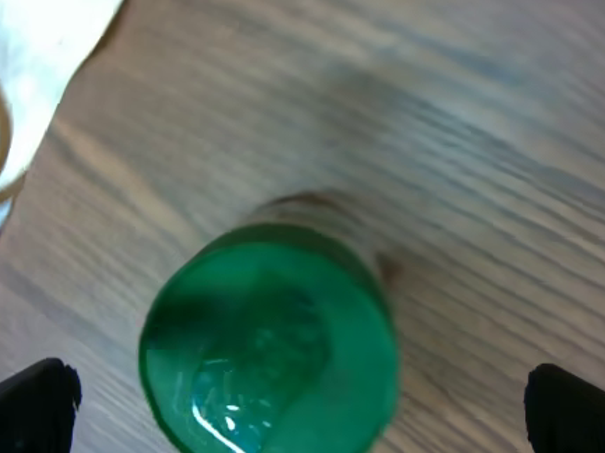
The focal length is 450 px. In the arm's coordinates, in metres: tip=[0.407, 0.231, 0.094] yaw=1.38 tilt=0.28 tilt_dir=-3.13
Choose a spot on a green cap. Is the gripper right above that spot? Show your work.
Green cap: pixel (268, 354)
Where the gripper would land: (313, 360)
Gap right in the image: about -0.010 m
Gap up in the image: about 0.001 m
Image right, in the arm's axes = (cos(yaw), sin(yaw)) = (cos(1.38), sin(1.38)) = (0.190, 0.982)
Image up, in the arm's axes = (-sin(yaw), cos(yaw)) = (-0.982, 0.190)
Move = gap right * image right + gap up * image up = -0.010 * (0.190, 0.982) + 0.001 * (-0.982, 0.190) = (-0.003, -0.010) m
Target = tip + move = (0.407, 0.231) + (-0.003, -0.010) = (0.404, 0.221) m
Length of the move = sqrt((-0.003)^2 + (-0.010)^2) = 0.010 m
Lined up (within 0.02 m)? 0.010 < 0.02, so yes
